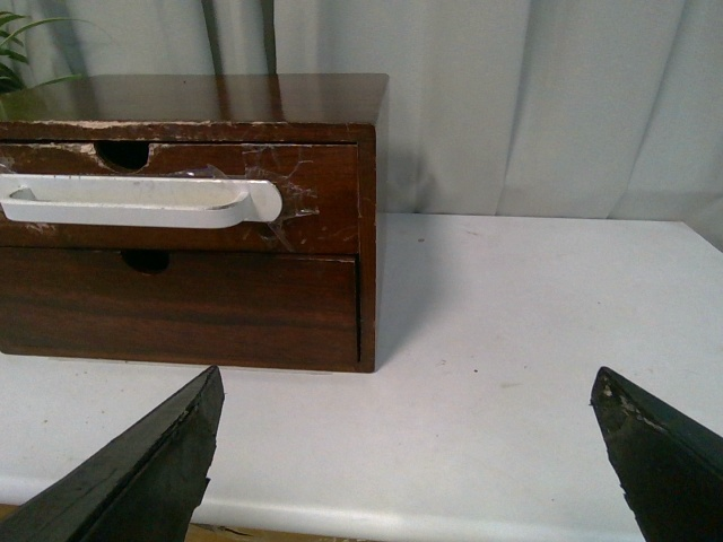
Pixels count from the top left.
(1) Which is nearer in depth, the surface at (516, 80) or the surface at (268, 298)?
Options: the surface at (516, 80) | the surface at (268, 298)
Solution: the surface at (268, 298)
(2) Please tell me the depth of the surface at (188, 54) as seen from the camera.
Options: 56.9 cm | 113.4 cm
Solution: 56.9 cm
(3) What's the z-distance of the surface at (473, 81) from the camera?
Options: 25.8 cm | 55.9 cm
Solution: 55.9 cm
